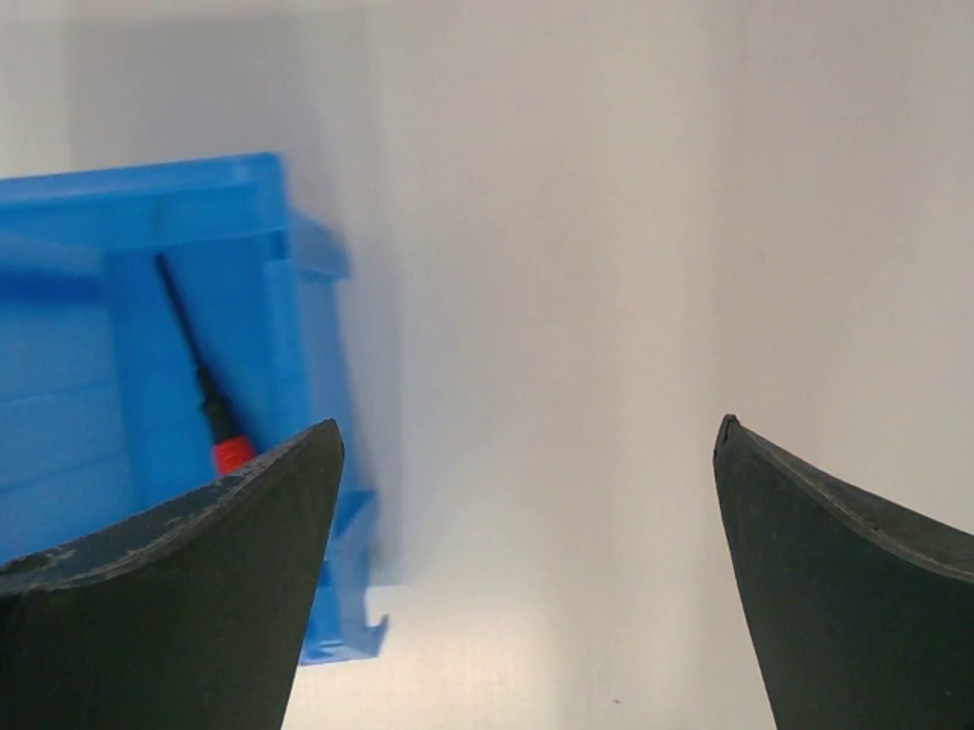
Relative to the end effector, the bin at [20, 426] falls on the left.
For the fingertips to be even with the screwdriver at [215, 406], the arm must advance 13.1 centimetres.
Along the gripper's pointing direction, the bin at [20, 426] lies ahead of the fingertips by 8.2 centimetres.
For alignment with the screwdriver at [215, 406], the direction of travel is left.
